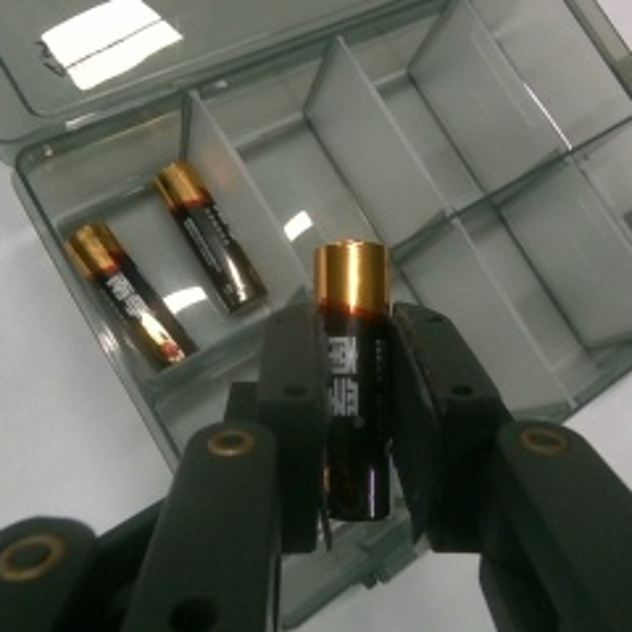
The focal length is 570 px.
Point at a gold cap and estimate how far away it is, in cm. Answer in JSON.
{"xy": [354, 262], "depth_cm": 9.2}
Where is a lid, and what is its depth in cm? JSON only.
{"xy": [59, 61], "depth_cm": 18.6}
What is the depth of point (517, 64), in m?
0.230
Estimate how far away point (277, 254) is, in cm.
15.5
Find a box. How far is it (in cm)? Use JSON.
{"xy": [459, 130], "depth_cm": 20.9}
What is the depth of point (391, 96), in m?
0.214
